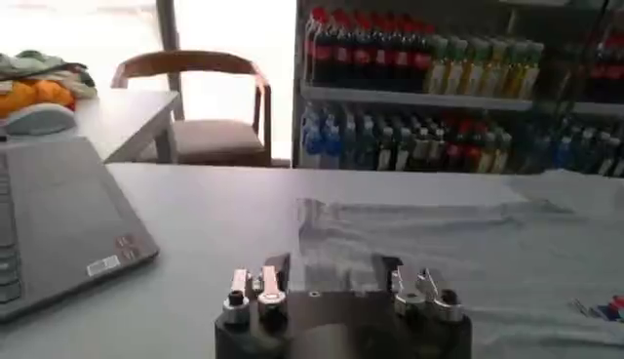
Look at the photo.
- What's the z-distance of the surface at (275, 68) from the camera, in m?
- Around 1.680 metres.
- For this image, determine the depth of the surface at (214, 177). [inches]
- Around 18.5 inches.
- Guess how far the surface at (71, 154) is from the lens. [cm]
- Around 48.0 centimetres.
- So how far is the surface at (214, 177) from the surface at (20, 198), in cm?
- Around 22.1 centimetres.
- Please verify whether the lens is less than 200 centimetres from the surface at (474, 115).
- Yes.
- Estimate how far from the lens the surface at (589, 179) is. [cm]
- Around 54.5 centimetres.
